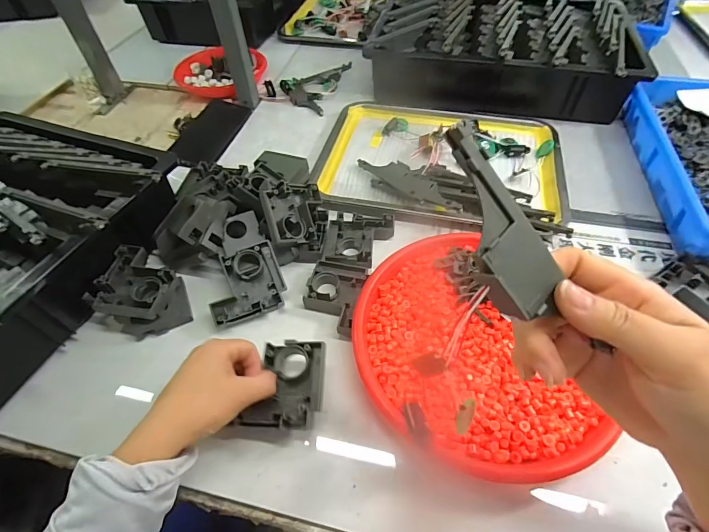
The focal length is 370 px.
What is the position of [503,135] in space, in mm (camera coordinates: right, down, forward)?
(245, -214, 612)

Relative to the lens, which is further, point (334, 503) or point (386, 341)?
point (386, 341)

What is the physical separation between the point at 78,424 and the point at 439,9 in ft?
2.68

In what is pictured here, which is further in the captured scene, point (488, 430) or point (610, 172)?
point (610, 172)

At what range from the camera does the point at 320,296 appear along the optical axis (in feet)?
1.36

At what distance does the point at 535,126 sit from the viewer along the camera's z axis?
615 mm

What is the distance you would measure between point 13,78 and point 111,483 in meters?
1.29

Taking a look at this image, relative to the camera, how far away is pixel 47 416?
35.4 centimetres

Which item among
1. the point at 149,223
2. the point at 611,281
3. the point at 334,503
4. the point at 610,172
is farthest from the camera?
the point at 610,172

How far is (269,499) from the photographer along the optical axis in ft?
1.01

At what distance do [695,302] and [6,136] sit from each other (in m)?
0.81

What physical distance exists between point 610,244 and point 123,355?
584 mm

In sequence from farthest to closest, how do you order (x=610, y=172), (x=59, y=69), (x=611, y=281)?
(x=59, y=69) → (x=610, y=172) → (x=611, y=281)

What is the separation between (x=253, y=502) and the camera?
30.6 cm

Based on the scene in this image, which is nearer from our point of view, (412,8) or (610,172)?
(610,172)

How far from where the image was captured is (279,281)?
42.1 centimetres

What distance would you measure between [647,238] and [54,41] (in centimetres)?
153.4

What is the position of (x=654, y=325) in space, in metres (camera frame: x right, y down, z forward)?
(0.130, 0.026, 0.161)

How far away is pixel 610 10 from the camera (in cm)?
66.5

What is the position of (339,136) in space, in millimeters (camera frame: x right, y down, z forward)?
(-25, -213, 614)

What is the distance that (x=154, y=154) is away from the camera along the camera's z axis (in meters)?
0.46

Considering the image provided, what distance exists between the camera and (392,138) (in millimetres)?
618

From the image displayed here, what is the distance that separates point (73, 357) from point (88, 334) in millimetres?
27
